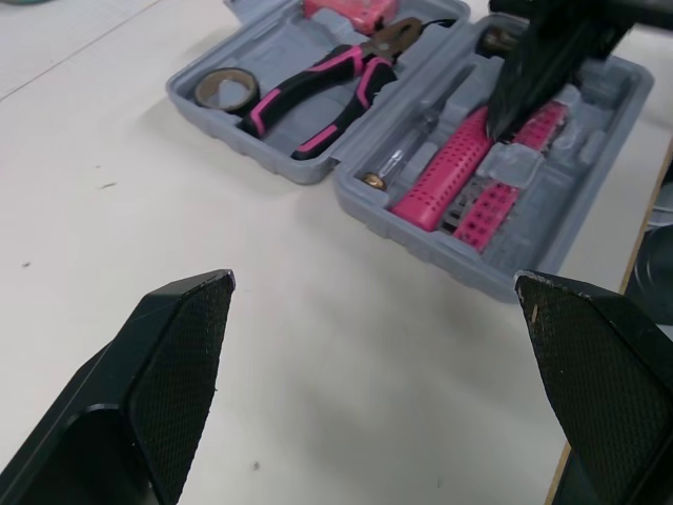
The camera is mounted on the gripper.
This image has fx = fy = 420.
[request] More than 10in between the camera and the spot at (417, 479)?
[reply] No
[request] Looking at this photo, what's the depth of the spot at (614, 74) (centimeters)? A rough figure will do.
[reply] The camera is 27cm from the spot at (614, 74).
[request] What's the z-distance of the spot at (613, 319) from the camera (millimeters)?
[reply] It's roughly 68mm from the lens.
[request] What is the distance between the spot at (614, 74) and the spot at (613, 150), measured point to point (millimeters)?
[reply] About 75mm.
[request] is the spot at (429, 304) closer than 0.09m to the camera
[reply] No
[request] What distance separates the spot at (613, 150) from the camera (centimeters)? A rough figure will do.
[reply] 23cm or so.
